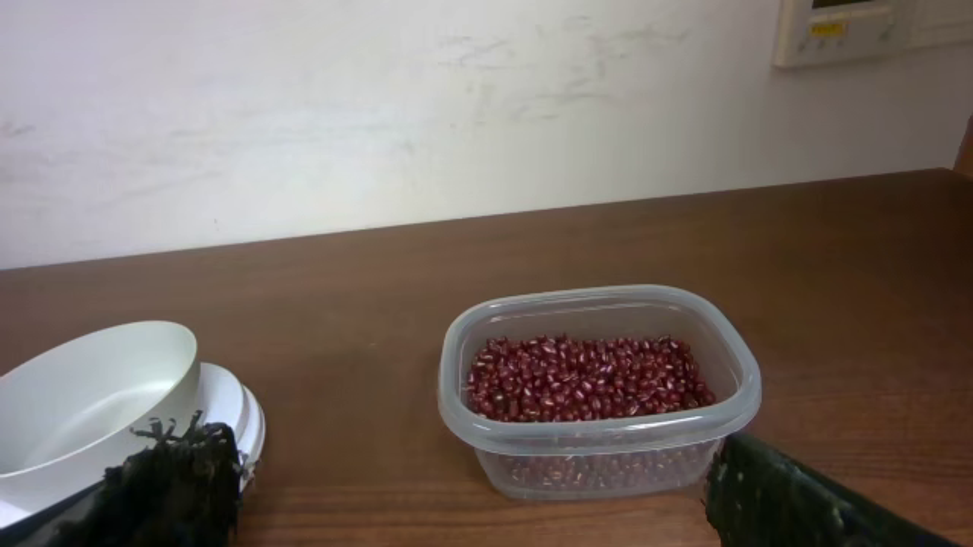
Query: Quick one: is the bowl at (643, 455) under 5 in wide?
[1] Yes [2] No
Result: 2
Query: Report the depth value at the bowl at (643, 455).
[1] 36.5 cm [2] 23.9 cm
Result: 2
